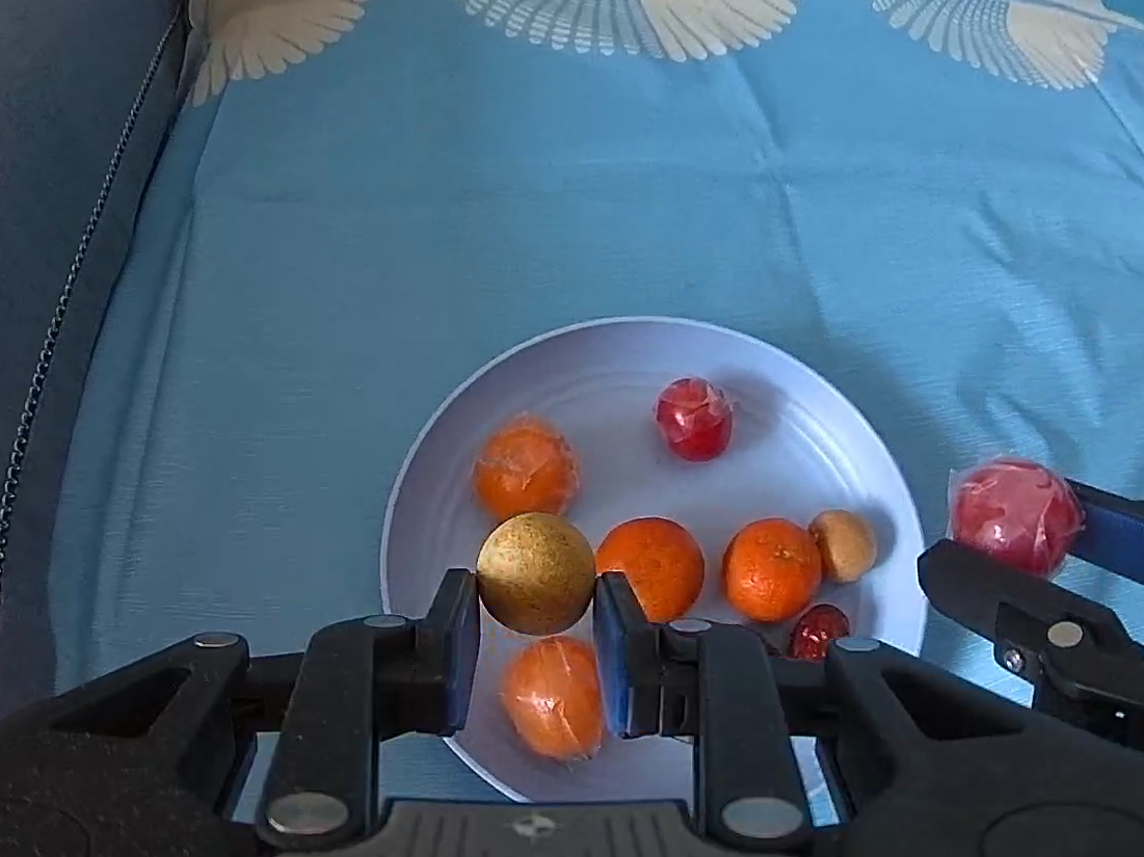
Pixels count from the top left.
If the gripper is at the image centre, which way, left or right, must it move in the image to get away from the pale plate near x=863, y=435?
Left
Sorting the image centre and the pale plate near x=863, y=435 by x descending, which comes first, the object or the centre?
The object
